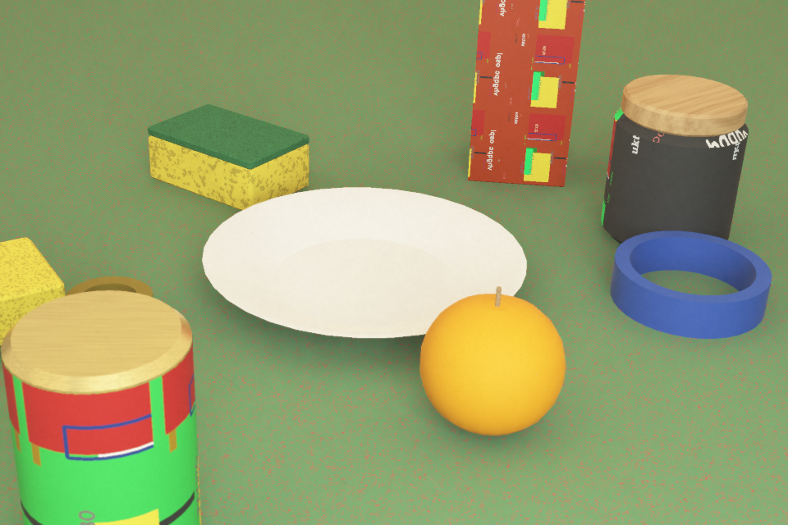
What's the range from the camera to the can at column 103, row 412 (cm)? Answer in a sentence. The can at column 103, row 412 sits 45.3 cm from the camera.
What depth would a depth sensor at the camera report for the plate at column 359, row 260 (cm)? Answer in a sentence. The estimated depth of the plate at column 359, row 260 from the camera is 76.7 cm.
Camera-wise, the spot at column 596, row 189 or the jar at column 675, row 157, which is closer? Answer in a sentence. For the spot at column 596, row 189 versus the jar at column 675, row 157, closer to the camera is the jar at column 675, row 157.
